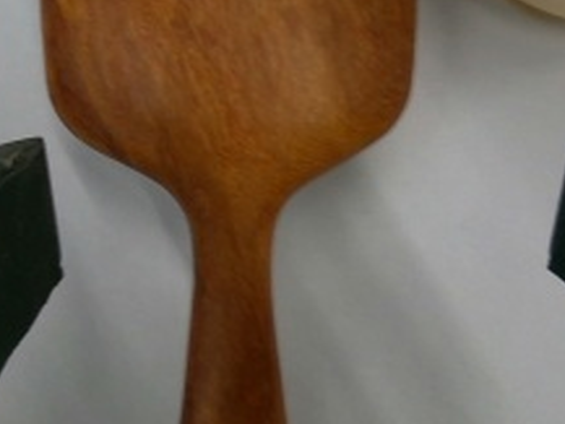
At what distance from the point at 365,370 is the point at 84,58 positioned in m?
0.10

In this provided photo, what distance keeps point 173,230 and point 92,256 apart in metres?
0.02

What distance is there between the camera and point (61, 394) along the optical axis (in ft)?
0.47

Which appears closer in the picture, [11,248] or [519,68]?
[11,248]

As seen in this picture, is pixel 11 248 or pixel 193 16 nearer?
pixel 11 248

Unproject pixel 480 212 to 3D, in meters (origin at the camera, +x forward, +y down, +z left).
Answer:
(0.157, 0.000, -0.054)

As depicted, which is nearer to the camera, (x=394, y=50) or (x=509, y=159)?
(x=394, y=50)

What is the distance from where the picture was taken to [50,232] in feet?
0.30

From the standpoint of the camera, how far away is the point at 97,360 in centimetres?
14.5

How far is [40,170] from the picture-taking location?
0.09 meters

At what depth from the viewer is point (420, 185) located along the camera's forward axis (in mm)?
156

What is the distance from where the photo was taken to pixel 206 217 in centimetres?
12.1

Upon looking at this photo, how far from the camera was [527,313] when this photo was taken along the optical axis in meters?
0.16

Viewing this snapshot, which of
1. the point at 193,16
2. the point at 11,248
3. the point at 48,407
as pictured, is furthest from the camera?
the point at 48,407

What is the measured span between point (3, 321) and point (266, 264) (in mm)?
60

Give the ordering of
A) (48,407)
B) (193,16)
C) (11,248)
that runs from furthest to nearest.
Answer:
(48,407) → (193,16) → (11,248)

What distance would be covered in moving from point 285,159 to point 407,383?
7.2 centimetres

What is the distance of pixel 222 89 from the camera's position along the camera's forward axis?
0.12 metres

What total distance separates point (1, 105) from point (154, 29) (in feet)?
0.20

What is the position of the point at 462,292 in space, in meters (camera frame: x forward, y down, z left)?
(0.155, 0.021, -0.048)

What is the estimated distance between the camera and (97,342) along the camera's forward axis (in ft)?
0.48

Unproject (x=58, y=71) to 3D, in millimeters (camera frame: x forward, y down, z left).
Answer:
(118, -30, 48)

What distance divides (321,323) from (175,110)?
69mm
